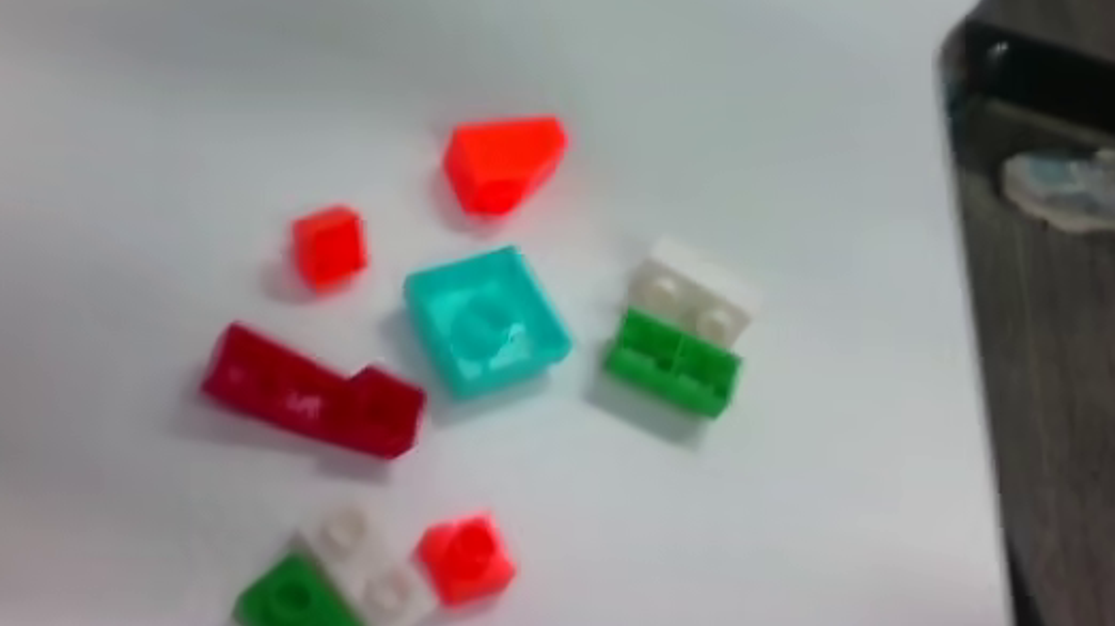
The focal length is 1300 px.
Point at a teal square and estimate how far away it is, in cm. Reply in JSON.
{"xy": [488, 325], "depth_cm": 31.8}
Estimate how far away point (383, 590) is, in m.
0.27
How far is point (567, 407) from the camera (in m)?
0.32
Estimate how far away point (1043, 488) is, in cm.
122.9
